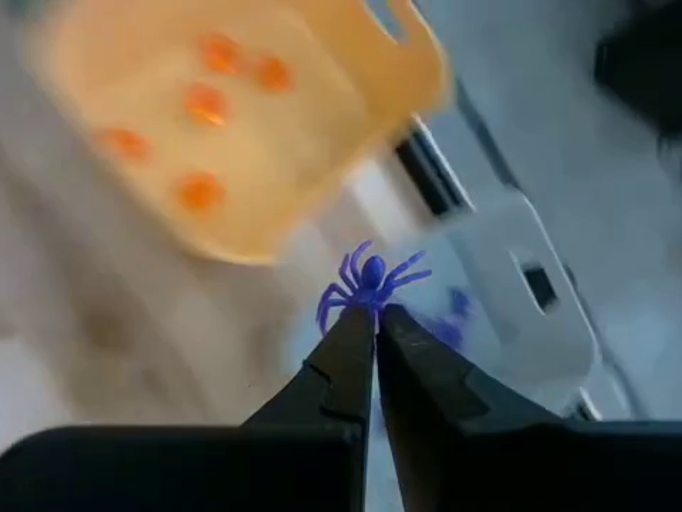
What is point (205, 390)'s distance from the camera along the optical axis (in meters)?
0.27

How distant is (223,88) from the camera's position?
0.988ft

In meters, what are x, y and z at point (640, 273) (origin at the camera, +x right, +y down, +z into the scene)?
(1.230, 0.073, 1.896)

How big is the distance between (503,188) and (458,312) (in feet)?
4.48

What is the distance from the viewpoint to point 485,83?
167.0cm

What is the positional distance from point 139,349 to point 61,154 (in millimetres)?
117

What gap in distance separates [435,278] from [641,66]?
2021 mm

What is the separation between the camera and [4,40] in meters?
0.25

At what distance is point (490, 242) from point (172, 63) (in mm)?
244

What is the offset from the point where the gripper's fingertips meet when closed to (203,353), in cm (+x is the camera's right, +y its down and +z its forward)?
(-9.0, 3.9, 16.2)

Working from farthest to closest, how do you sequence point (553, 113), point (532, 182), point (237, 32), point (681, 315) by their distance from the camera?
point (681, 315) > point (553, 113) > point (532, 182) > point (237, 32)

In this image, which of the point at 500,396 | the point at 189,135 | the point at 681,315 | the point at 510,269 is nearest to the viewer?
the point at 500,396

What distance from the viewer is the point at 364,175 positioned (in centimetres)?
34.7

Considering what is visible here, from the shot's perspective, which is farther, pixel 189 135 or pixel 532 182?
pixel 532 182

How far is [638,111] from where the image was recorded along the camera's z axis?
6.684 feet

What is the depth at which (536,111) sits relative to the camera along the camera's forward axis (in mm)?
1774

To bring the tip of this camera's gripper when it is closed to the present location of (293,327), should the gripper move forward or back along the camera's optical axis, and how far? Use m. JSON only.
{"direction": "forward", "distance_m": 0.189}

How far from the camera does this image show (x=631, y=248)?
6.224 ft

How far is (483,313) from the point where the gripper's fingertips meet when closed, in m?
0.28

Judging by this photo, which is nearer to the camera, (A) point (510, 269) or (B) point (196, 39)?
(B) point (196, 39)

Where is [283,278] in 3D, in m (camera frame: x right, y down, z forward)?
(-0.037, 0.014, 0.303)

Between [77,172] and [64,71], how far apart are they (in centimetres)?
7.4

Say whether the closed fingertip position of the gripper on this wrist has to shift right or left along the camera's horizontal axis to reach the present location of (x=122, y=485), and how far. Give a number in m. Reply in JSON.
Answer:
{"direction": "left", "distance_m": 0.026}

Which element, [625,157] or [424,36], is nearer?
[424,36]

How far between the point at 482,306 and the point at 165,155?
0.26 m

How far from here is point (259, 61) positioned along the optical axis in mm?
316

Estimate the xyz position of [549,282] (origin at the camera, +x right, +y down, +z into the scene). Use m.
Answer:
(0.145, 0.018, 0.323)
